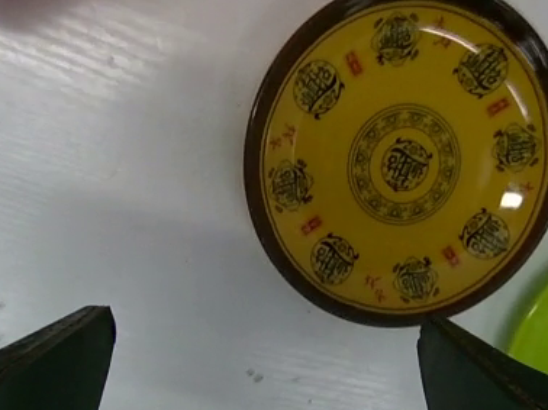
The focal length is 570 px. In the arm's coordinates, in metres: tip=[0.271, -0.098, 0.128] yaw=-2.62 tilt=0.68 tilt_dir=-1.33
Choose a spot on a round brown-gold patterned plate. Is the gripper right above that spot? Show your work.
Round brown-gold patterned plate: pixel (408, 139)
Spot straight below the gripper: (217, 240)
Error right in the image ≈ 0.086 m
Error up in the image ≈ 0.045 m
Image right, in the arm's axes = (cos(yaw), sin(yaw)) = (cos(-2.62), sin(-2.62)) = (-0.867, -0.498)
Image up, in the arm's axes = (-sin(yaw), cos(yaw)) = (0.498, -0.867)
Move = error right × image right + error up × image up = 0.086 × (-0.867, -0.498) + 0.045 × (0.498, -0.867) = (-0.052, -0.082) m
Goal = tip + move = (0.271, -0.098) + (-0.052, -0.082) = (0.219, -0.180) m
Length of the move = √((-0.052)² + (-0.082)²) = 0.097 m
Lined up (within 0.02 m)? 0.097 ≥ 0.02, so no
